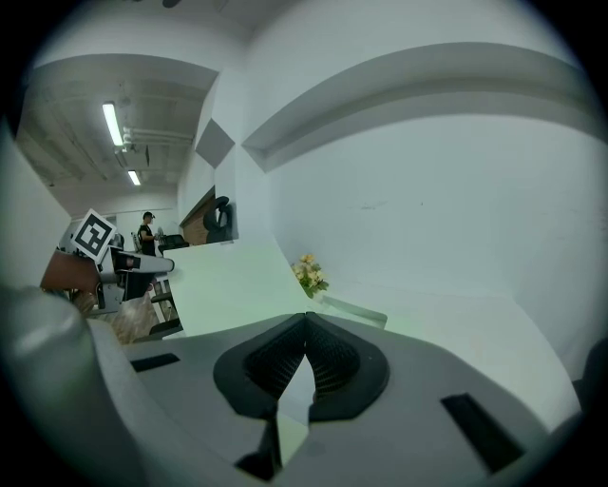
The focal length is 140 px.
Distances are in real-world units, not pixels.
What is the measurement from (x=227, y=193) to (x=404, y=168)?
0.86 m

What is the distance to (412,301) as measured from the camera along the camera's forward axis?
1.226 ft

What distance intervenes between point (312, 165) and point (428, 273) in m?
0.60

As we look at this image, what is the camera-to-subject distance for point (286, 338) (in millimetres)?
79

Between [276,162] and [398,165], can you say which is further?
[276,162]

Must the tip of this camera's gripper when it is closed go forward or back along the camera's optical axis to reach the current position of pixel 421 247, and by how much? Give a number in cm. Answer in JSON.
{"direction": "forward", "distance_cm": 26.5}

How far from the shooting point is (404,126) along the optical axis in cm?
33.3

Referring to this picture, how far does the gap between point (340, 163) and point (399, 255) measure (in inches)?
15.56

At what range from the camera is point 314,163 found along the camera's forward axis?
1.886 ft

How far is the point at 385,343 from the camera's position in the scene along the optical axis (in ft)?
0.20

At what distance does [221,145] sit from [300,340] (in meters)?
1.01

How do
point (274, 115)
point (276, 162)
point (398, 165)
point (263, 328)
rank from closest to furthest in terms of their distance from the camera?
point (263, 328)
point (398, 165)
point (274, 115)
point (276, 162)

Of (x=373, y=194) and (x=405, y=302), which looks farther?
(x=373, y=194)

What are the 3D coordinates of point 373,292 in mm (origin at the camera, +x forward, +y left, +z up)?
(466, -244, -176)

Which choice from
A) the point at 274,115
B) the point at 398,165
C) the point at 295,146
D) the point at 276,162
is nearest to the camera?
the point at 398,165

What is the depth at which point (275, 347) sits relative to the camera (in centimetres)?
6.9

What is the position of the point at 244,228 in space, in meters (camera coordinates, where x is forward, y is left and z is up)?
(0.729, 0.320, 0.075)

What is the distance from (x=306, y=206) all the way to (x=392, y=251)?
0.40 meters

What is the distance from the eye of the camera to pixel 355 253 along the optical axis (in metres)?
0.52

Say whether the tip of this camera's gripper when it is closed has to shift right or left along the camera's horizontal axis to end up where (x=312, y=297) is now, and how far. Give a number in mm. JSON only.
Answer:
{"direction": "right", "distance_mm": 31}

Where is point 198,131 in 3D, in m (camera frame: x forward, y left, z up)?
(0.741, 0.773, 0.805)

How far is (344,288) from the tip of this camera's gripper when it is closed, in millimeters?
460

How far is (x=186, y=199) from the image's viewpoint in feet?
7.62

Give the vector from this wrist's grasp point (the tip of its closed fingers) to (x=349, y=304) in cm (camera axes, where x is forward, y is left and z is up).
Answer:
(21.8, -11.4, -9.7)

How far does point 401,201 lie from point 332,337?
1.530 feet

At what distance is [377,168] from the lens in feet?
1.38

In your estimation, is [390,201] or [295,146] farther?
[295,146]
